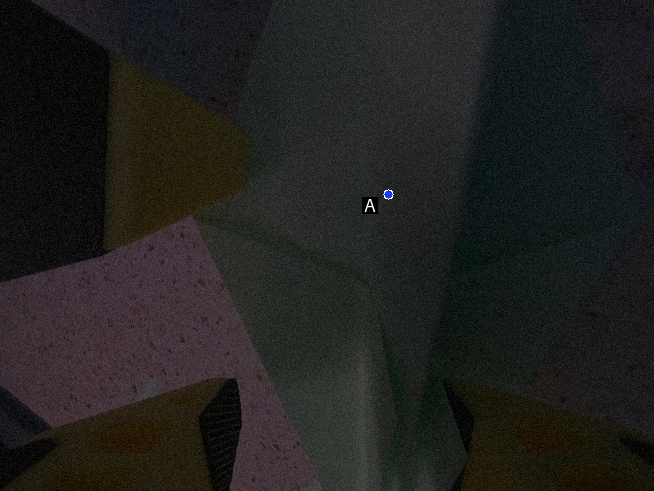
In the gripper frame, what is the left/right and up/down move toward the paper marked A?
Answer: 1.4cm to the right / 3.8cm up
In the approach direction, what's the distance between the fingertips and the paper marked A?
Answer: 3.3cm
